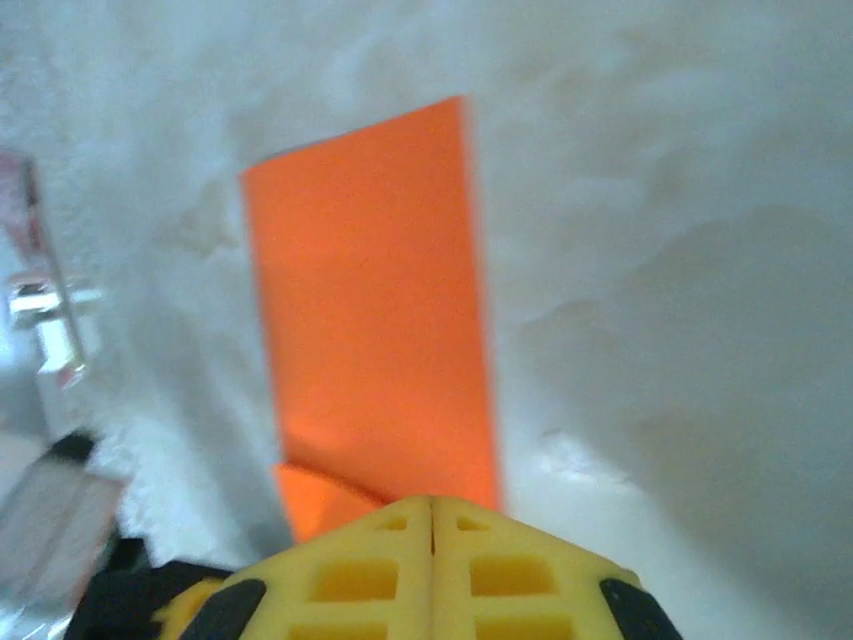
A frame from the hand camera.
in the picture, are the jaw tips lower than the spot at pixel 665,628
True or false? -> false
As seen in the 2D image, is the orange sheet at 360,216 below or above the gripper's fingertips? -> above
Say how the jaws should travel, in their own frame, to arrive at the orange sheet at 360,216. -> left by 0.7 in, up by 1.5 in and forward by 2.6 in
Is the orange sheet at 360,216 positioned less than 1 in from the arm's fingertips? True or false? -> false
